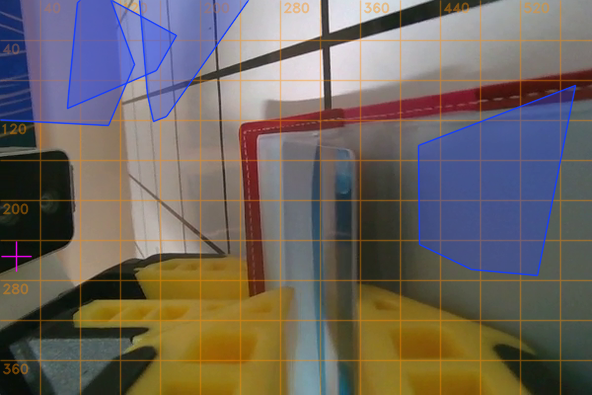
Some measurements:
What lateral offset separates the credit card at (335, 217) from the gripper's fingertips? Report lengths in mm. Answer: 3 millimeters right
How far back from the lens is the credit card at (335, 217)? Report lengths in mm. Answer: Roughly 99 millimeters
